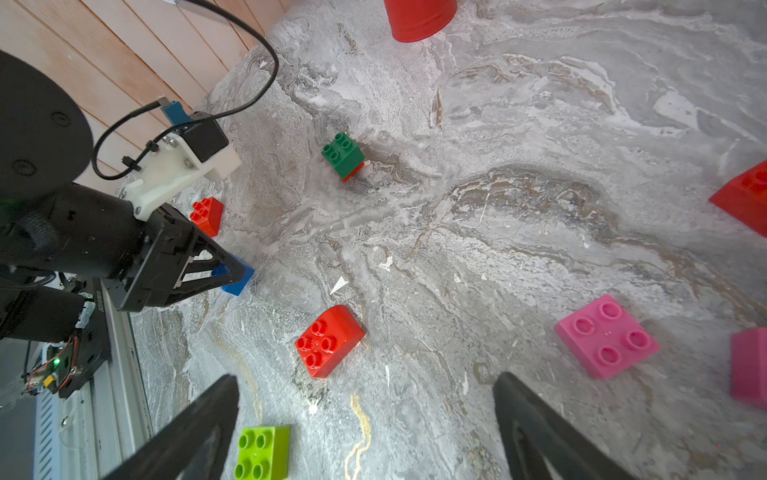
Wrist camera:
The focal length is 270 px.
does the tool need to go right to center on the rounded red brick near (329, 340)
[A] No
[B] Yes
A
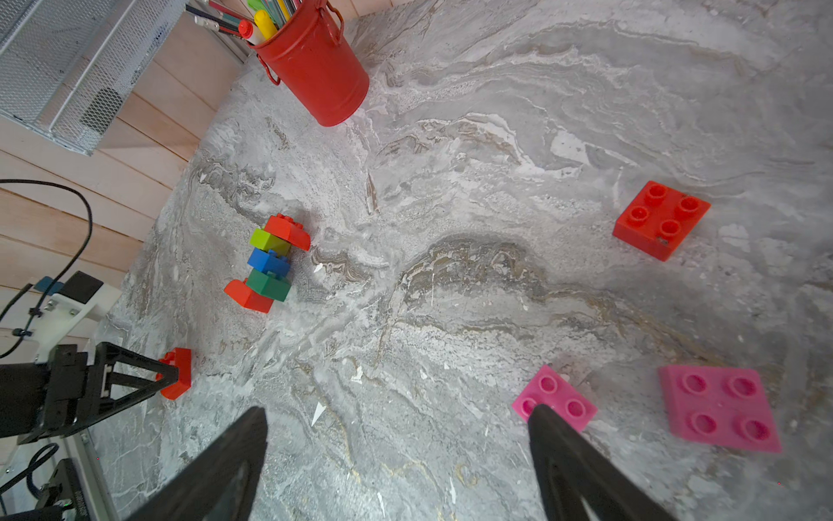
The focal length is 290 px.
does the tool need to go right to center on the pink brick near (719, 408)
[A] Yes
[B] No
A
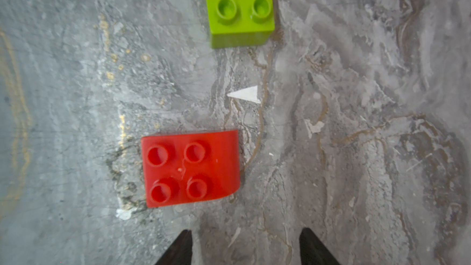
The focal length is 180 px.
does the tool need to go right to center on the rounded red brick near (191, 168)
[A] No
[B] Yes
A
